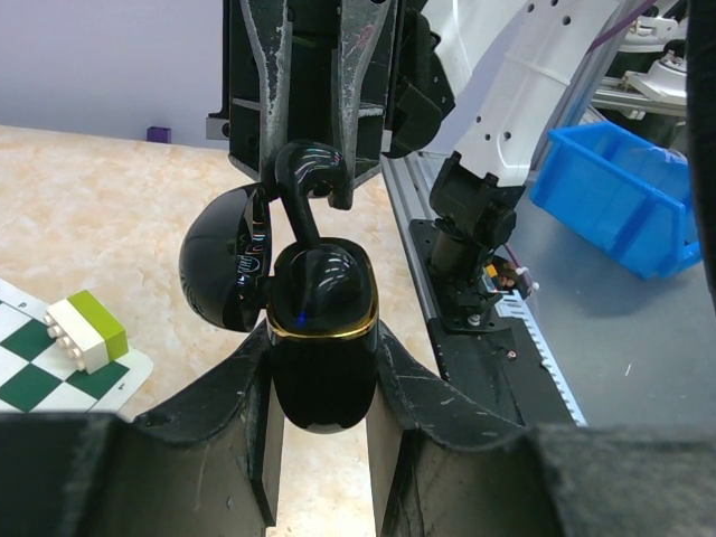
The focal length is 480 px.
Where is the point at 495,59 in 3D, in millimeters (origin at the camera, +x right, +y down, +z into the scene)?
(210, -323, 762)

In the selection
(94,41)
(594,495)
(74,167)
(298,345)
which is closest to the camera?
(594,495)

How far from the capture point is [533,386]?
0.494 metres

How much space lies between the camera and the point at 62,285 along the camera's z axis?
466 mm

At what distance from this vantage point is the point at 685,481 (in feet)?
0.107

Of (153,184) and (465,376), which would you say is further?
(153,184)

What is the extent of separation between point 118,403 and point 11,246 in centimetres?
24.2

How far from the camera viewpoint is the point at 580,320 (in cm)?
59.2

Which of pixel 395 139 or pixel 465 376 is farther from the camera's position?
pixel 465 376

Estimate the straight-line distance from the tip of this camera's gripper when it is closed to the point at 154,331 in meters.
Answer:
0.354

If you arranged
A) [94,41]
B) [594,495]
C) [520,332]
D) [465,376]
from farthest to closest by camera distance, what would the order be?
[94,41] → [520,332] → [465,376] → [594,495]

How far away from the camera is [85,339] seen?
38.7 centimetres

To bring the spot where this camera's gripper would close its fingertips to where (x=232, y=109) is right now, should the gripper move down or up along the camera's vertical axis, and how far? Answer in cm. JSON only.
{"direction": "up", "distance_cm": 8.3}

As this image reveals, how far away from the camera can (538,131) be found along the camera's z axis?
463 mm

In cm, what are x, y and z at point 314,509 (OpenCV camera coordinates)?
(-3.3, 18.1, 36.1)

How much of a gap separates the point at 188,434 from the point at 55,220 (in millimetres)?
578

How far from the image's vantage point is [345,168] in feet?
0.404

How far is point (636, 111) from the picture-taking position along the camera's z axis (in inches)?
50.83

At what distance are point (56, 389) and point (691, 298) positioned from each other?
0.758 meters

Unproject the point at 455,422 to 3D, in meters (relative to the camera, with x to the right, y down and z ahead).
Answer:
(0.015, 0.024, 0.075)

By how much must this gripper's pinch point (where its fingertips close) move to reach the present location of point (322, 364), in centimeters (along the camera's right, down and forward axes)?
(0.3, 0.1, -4.6)

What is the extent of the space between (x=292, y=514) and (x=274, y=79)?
0.323 meters

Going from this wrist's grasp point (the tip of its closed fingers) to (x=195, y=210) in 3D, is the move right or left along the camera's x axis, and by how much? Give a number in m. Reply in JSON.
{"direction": "left", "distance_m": 0.198}

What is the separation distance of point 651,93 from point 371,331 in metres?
1.459

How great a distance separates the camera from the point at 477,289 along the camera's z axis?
0.576 metres

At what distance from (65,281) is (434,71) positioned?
0.406 m

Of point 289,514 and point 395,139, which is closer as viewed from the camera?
point 395,139
